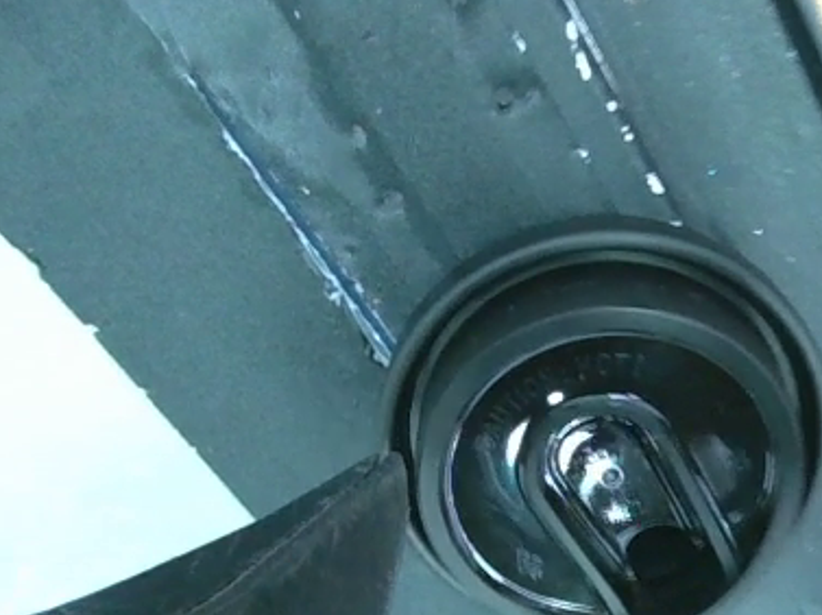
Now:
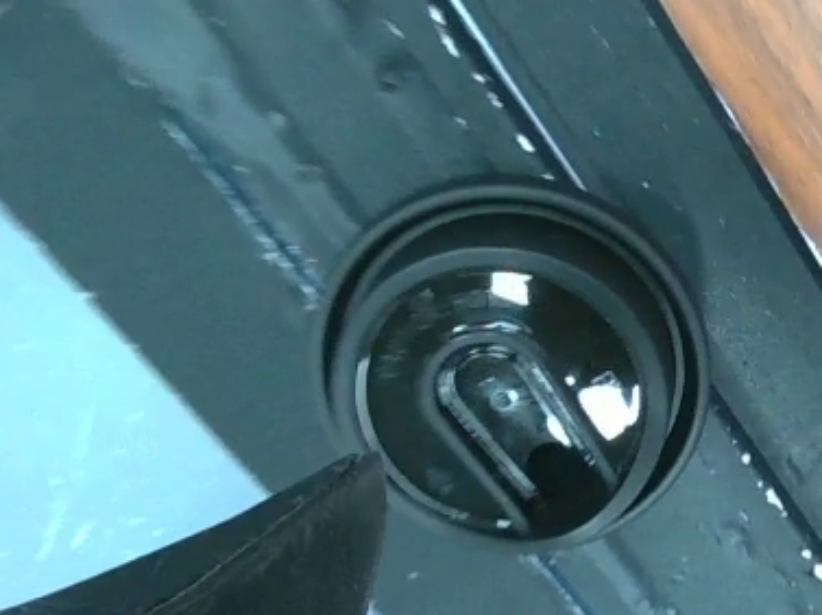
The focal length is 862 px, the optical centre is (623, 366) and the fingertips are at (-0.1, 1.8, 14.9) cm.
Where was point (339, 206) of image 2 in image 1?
[421, 242]
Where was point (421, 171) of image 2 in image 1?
[529, 208]
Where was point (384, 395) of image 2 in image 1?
[476, 467]
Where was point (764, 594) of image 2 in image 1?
out of view
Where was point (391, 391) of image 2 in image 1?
[485, 463]
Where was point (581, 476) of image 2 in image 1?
[690, 560]
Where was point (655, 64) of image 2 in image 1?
[790, 100]
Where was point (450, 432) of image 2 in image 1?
[549, 512]
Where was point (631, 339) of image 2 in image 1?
[769, 410]
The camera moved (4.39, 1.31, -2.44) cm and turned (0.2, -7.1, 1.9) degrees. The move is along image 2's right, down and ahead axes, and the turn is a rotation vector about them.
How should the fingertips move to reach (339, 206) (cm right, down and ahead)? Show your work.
Match in image 1: (421, 242)
Lens distortion: small
Corrected for the turn = (421, 242) rotated by (-0.2, 7.1, -1.9) degrees = (527, 253)
Shift in x = 527 - 339 = 188 px
Pixels from centre = 527 - 623 = -96 px
Depth = (focal length * move right - pixels from centre * move ahead) / shift = (862 * 4.39 - (-96) * (-2.44)) / 188 = (3784.18 - 234.24) / 188 = 3549.94 / 188 = 18.9 cm
Right of the camera = (x - centre x) * depth / focal length = (339 - 623) * 18.9 / 862 = -6.2 cm
Down from the camera = (y - centre y) * depth / focal length = (206 - 366) * 18.9 / 862 = -3.5 cm
From the fingertips = (right, down, depth) - fingertips = (-6.2, -3.5, 18.9) - (-0.1, 1.8, 14.9) = (-6.1, -5.3, 4.0) cm
Between the fingers? no
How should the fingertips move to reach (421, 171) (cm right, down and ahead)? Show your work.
Match in image 1: (529, 208)
Lens distortion: small
Corrected for the turn = (529, 208) rotated by (-0.2, 7.1, -1.9) degrees = (631, 213)
Shift in x = 631 - 421 = 210 px
Pixels from centre = 631 - 623 = 8 px
Depth = (focal length * move right - pixels from centre * move ahead) / shift = (862 * 4.39 - 8 * (-2.44)) / 210 = (3784.18 - (-19.52)) / 210 = 3803.7 / 210 = 18.1 cm
Right of the camera = (x - centre x) * depth / focal length = (421 - 623) * 18.1 / 862 = -4.2 cm
Down from the camera = (y - centre y) * depth / focal length = (171 - 366) * 18.1 / 862 = -4.1 cm
From the fingertips = (right, down, depth) - fingertips = (-4.2, -4.1, 18.1) - (-0.1, 1.8, 14.9) = (-4.1, -5.9, 3.2) cm
Between the fingers? no
